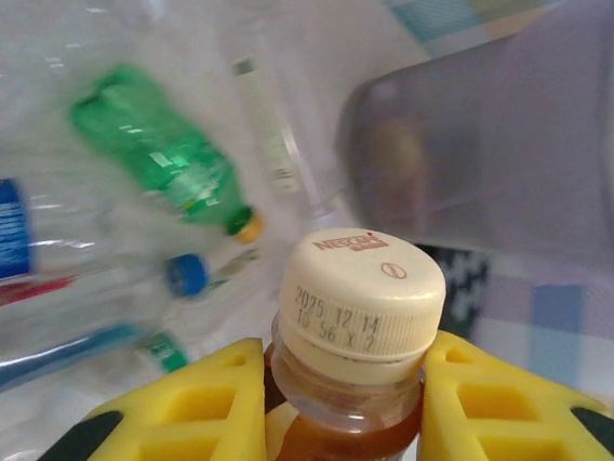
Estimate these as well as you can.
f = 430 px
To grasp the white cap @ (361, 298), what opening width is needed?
Somewhere near 30 millimeters.
